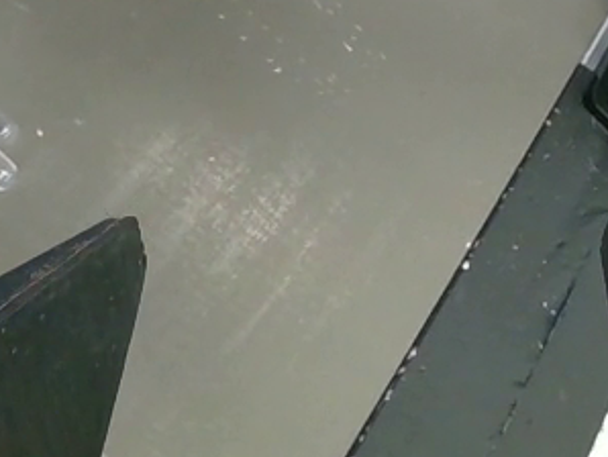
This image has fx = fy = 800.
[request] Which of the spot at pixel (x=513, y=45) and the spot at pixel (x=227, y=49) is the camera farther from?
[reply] Out of the spot at pixel (x=513, y=45) and the spot at pixel (x=227, y=49), the one further from the camera is the spot at pixel (x=513, y=45).
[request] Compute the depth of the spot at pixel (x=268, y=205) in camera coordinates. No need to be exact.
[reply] The picture puts the spot at pixel (x=268, y=205) at a depth of 0.37 m.
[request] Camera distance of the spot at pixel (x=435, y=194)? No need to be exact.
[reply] The spot at pixel (x=435, y=194) appears at a camera distance of 0.41 m.
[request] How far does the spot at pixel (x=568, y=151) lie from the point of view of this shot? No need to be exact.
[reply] The distance from the camera to the spot at pixel (x=568, y=151) is 0.45 m.
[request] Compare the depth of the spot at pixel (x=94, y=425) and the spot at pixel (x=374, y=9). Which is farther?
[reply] Seen from the camera, of the spot at pixel (x=94, y=425) and the spot at pixel (x=374, y=9) the further one is the spot at pixel (x=374, y=9).
